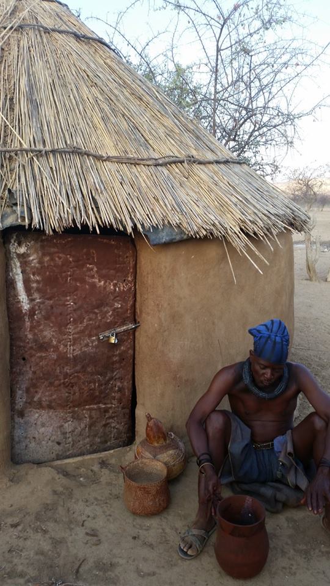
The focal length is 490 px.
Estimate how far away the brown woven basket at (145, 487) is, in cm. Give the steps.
Edges: (145, 458), (145, 516)
Physical span ≈ 33.2 cm
Span in pixels = 516 − 458 = 58 px
Depth = focal length × physical span / span in pixels = 490 × 33.2 / 58 = 280.5 cm
